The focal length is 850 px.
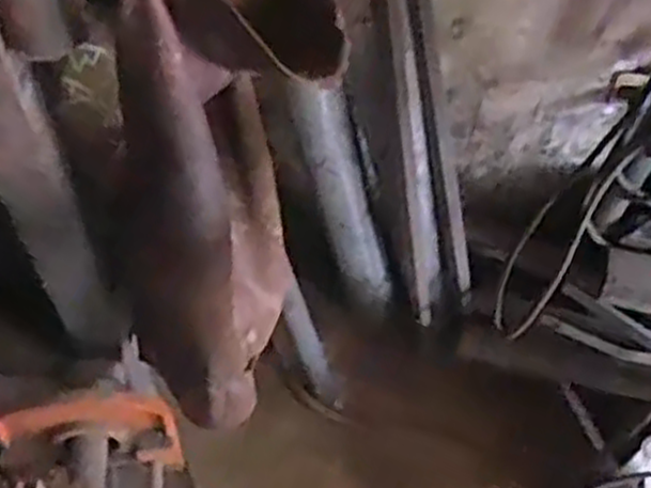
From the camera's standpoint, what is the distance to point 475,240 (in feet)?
4.646

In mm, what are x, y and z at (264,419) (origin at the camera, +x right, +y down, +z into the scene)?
(-98, 283, 1380)

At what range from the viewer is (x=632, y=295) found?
4.009 feet

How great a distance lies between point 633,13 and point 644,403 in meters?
0.579

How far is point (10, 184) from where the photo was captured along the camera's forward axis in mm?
686

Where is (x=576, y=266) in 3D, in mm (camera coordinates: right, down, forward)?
(369, 33, 1239)

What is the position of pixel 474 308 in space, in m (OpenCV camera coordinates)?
(0.226, 0.098, 1.289)

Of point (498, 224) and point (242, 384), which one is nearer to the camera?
point (242, 384)

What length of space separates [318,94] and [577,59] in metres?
0.377

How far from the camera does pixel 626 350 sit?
1.236 m

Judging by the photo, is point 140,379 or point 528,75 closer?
point 140,379

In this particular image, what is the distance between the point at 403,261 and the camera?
1262 mm

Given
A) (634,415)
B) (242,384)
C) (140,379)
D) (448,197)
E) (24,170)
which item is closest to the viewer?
(24,170)

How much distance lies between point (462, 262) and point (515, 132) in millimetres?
210

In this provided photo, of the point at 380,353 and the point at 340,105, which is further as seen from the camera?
the point at 380,353

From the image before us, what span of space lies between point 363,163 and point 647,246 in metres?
0.440

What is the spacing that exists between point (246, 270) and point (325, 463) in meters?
0.624

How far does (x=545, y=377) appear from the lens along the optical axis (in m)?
1.313

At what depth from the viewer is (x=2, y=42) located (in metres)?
0.563

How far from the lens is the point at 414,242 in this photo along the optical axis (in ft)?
4.033

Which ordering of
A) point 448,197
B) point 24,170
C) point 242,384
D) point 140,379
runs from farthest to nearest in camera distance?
point 448,197 > point 140,379 > point 242,384 > point 24,170

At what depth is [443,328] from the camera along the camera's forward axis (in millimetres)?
1329

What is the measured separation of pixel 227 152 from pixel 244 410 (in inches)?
11.01
